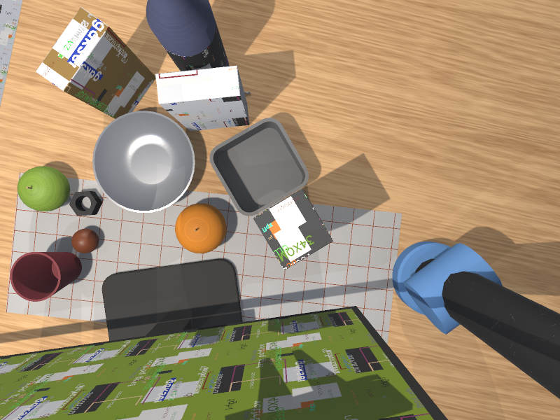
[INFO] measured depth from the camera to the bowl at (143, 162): 25 inches.
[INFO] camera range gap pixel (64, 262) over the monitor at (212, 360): 7 inches.
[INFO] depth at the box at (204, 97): 18 inches.
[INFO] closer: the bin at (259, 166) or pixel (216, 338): Pixel (216, 338).
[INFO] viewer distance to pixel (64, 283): 23 inches.
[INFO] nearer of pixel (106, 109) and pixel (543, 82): Pixel (106, 109).
